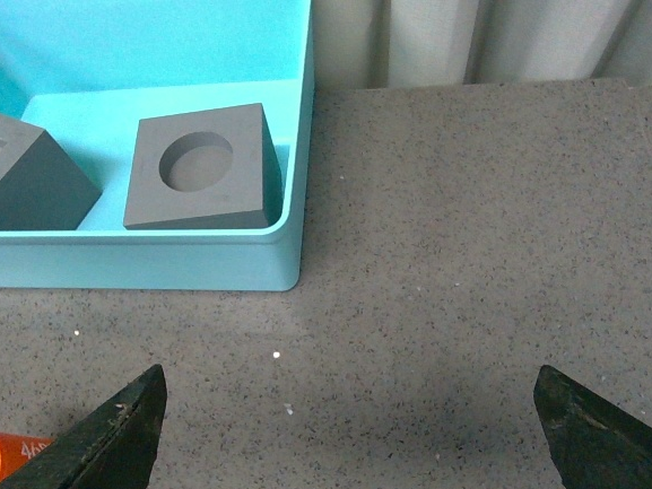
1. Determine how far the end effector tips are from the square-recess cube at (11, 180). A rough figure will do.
The square-recess cube at (11, 180) is 32 cm away.
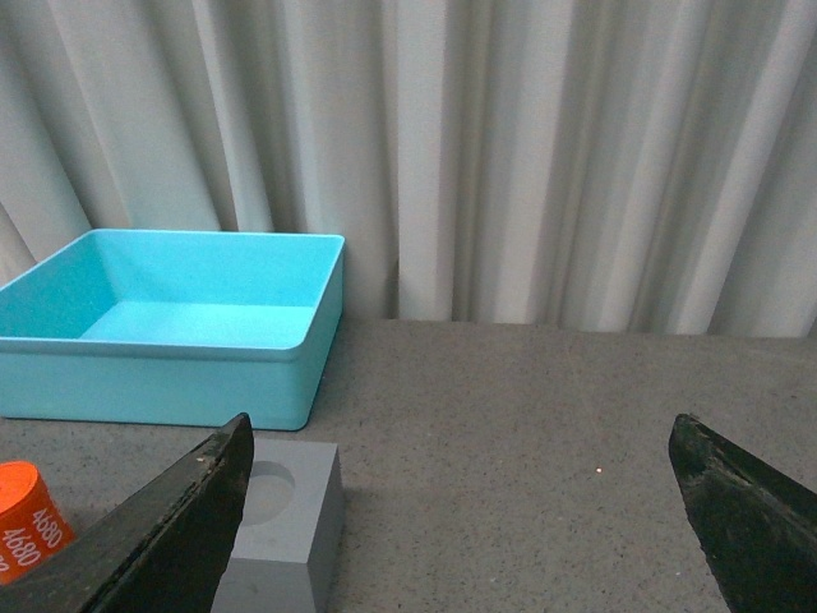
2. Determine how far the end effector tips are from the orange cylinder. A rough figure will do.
The orange cylinder is 35 cm away.
